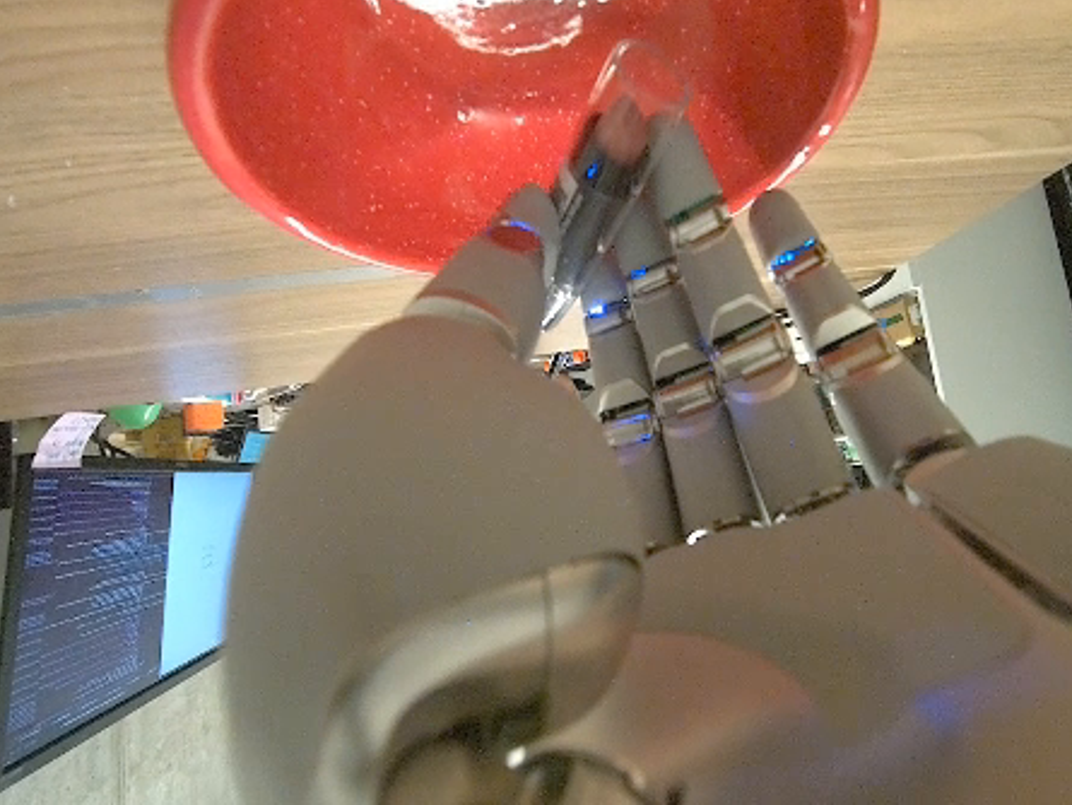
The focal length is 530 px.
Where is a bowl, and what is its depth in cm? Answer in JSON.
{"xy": [422, 131], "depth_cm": 19.0}
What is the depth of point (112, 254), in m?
0.264
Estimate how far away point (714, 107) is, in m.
0.180
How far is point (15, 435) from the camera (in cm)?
65.2
